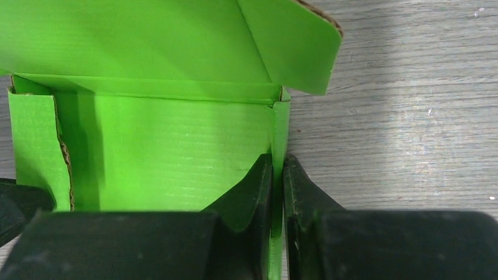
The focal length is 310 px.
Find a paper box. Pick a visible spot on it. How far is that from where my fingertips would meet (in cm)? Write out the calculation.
Where the fingertips would meet: pixel (276, 162), depth ≈ 14.9 cm
Paper box: pixel (151, 43), depth ≈ 9.5 cm
Ahead = object depth - fingertip depth = 9.5 - 14.9 = -5.4 cm
Right of the fingertips ≈ -3.8 cm
Down from the fingertips ≈ -4.3 cm
Straight-line distance = sqrt(ahead^2 + right^2 + down^2) = sqrt((-5.4)^2 + (-3.8)^2 + (-4.3)^2) = 7.9 cm
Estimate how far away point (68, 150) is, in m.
0.157
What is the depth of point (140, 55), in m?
0.103
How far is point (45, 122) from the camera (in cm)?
13.8
